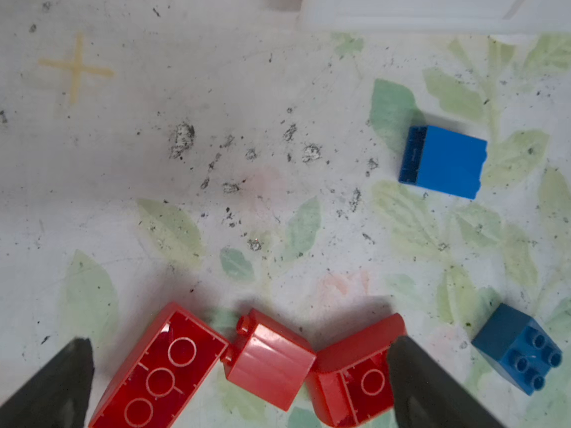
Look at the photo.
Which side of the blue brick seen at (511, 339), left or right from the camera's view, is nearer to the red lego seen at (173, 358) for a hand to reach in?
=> Left.
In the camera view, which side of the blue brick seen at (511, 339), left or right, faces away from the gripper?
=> Right.
